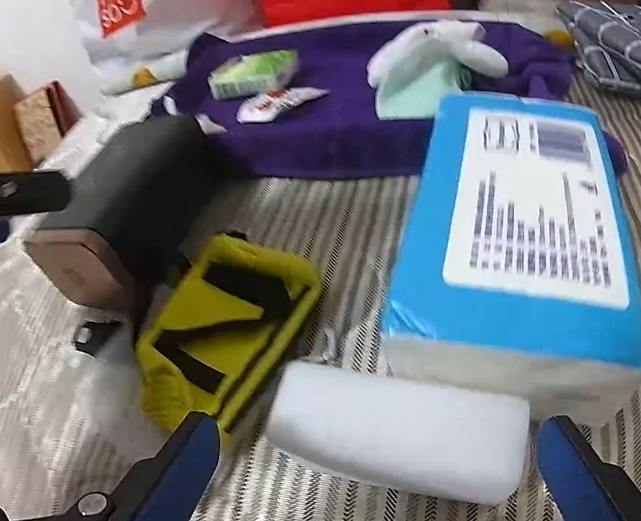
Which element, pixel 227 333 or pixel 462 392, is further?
pixel 227 333

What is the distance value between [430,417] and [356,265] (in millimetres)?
114

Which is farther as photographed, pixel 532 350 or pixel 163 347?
pixel 163 347

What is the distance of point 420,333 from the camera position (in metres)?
0.12

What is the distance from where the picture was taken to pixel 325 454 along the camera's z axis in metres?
0.12

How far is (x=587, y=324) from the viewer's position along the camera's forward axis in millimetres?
109

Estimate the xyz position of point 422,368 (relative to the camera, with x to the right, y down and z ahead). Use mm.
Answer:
(34, 36, 135)

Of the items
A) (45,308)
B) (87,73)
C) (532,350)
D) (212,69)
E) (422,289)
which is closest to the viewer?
(532,350)

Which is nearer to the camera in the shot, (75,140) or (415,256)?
(415,256)

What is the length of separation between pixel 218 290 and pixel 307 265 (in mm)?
49

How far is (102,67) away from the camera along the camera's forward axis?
21.03 inches

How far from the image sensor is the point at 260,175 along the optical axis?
293 mm

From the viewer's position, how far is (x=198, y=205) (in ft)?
0.92

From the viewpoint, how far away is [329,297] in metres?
0.21

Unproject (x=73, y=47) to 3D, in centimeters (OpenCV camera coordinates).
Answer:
(-50.9, -43.5, 67.0)

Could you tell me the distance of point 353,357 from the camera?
0.621 ft

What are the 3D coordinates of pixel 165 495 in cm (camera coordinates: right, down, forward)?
(-3.6, 5.0, 7.8)

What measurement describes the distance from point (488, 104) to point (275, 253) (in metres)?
0.13

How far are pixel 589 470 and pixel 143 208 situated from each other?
0.784 feet

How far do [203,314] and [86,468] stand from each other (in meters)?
0.11

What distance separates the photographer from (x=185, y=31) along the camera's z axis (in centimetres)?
46.9

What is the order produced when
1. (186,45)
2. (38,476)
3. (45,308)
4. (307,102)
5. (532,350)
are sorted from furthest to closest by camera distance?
1. (186,45)
2. (307,102)
3. (45,308)
4. (38,476)
5. (532,350)

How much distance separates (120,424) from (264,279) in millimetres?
110
